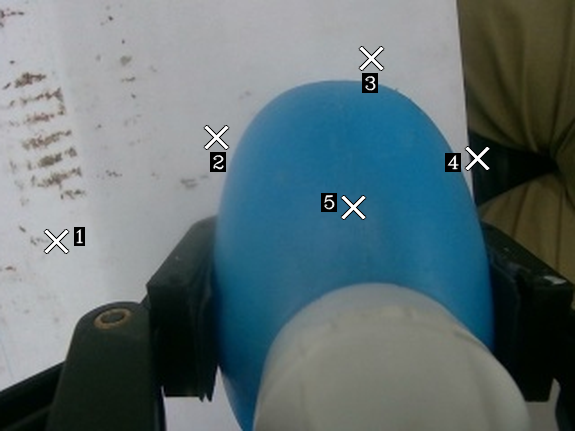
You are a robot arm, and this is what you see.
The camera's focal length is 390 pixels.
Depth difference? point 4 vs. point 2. 23.4 cm
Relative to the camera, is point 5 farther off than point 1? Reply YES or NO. NO
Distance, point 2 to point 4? 35.5 cm
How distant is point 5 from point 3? 16.5 cm
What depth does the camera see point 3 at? 21.5 cm
